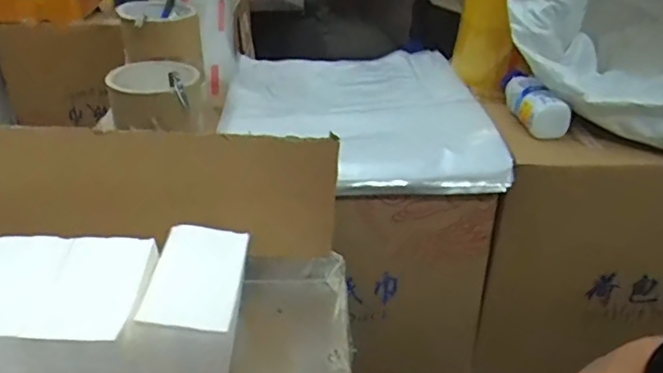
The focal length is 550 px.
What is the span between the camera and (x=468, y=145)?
62.4 centimetres

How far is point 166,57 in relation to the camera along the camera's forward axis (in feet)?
2.108

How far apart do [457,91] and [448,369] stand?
40.2 centimetres

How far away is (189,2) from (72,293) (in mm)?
430

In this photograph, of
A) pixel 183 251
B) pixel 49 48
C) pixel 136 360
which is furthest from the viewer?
pixel 49 48

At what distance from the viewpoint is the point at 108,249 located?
1.446ft

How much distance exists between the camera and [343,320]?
0.507m

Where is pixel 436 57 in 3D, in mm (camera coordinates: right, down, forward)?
(167, -204, 863)

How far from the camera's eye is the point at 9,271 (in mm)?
423

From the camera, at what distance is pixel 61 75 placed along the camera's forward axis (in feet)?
3.833

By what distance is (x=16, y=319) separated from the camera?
1.308 ft

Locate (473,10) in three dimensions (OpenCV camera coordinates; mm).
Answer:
(195, -242, 752)

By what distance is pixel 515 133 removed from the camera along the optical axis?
677mm

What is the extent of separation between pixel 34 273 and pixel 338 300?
0.261 meters

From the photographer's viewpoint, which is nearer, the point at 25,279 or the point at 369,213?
the point at 25,279

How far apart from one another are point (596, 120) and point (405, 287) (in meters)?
0.307

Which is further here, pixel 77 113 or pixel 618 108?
pixel 77 113

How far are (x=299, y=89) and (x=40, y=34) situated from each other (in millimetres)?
675

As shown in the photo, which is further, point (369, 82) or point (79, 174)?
point (369, 82)

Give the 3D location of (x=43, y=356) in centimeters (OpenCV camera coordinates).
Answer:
(-20.0, 11.8, 37.9)

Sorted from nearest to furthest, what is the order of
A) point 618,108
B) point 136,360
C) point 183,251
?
point 136,360, point 183,251, point 618,108

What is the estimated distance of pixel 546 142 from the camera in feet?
2.133

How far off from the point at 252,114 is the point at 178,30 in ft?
0.440
